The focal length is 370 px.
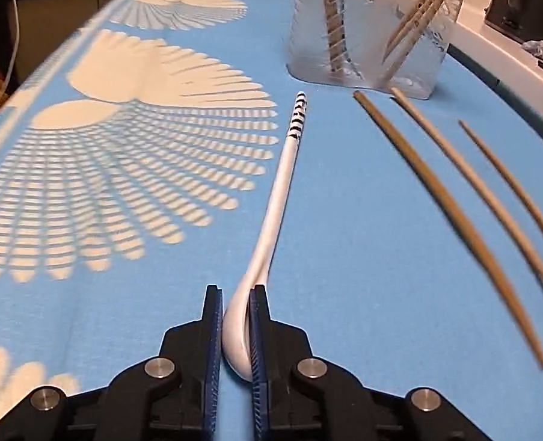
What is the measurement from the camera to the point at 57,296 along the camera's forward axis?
118 millimetres

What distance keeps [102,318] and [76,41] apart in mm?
260

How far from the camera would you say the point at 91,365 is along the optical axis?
4.14 inches

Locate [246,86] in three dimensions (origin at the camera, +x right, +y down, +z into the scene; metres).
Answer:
(-0.018, -0.100, 0.264)

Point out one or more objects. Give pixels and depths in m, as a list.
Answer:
- glossy white spoon (267, 234): 0.160 m

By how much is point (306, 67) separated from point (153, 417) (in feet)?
0.94

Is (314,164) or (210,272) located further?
(314,164)

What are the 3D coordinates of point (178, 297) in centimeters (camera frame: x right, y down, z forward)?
(-3.4, 2.9, 13.4)

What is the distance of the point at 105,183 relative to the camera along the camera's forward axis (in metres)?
0.16

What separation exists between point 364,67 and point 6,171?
281mm

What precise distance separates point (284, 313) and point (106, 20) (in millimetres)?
336

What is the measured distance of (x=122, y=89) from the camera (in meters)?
0.23

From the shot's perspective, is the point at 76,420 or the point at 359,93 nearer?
the point at 76,420

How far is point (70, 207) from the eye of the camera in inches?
5.83

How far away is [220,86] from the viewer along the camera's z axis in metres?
0.26

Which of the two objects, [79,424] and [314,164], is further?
[314,164]

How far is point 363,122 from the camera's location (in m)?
0.26

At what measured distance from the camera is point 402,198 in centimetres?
20.0
